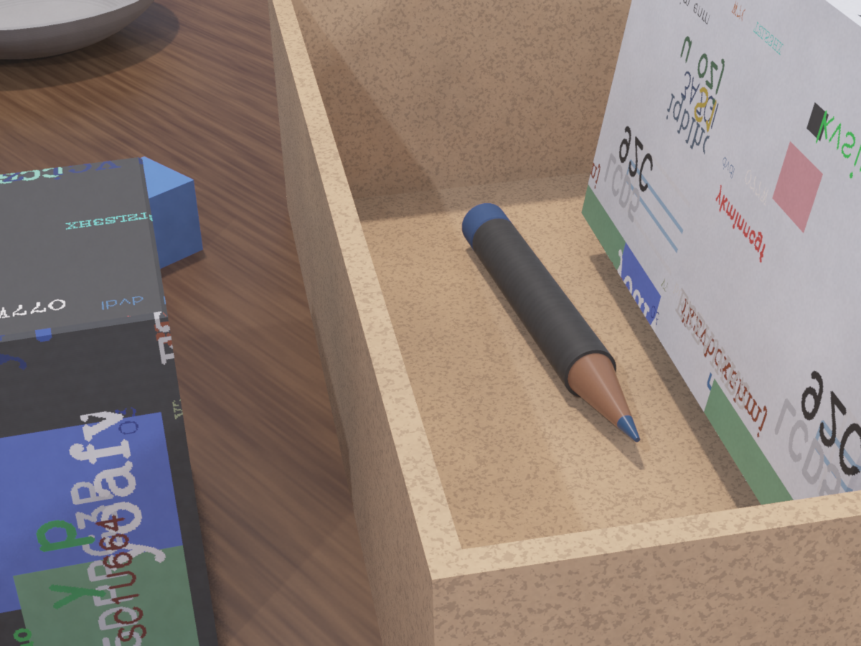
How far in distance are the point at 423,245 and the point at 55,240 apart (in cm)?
16.5

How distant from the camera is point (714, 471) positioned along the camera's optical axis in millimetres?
311

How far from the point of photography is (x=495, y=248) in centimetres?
37.8

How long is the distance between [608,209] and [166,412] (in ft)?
0.548

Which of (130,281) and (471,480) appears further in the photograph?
(471,480)

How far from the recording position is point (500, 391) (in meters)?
0.341

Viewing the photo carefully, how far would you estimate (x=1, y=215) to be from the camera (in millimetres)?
264

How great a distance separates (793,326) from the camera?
0.890 feet

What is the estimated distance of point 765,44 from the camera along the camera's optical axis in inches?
11.37

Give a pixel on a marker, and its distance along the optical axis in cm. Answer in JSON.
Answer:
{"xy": [548, 314], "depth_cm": 34.6}

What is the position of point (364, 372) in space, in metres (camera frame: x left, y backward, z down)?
(0.011, -0.237, 0.009)

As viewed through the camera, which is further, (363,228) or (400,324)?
(363,228)

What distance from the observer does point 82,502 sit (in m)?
0.247

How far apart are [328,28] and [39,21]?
0.226 metres

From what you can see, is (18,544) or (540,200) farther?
(540,200)

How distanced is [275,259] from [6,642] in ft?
0.563

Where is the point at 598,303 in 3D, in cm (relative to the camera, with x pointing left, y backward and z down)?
(-4.5, -37.5, -0.5)

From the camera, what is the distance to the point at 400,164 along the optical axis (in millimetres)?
430
